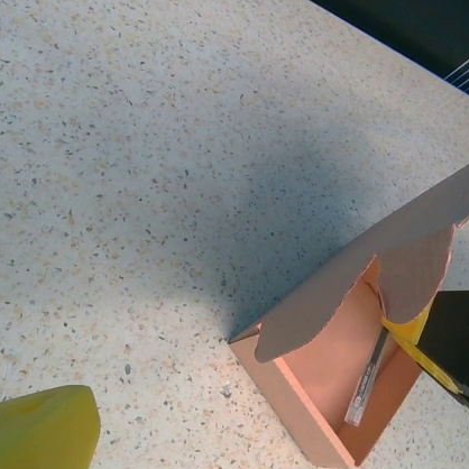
[request] Determine if the end effector, advanced 40 mm along its pointing direction, would still be short of the paper box located at (388, 255). Yes or no?
[reply] yes
[request] Should the TCP slide left or right to align with the paper box located at (388, 255)? Use a full sentence.
[reply] The lateral correction needed for the paper box located at (388, 255) is to the right.
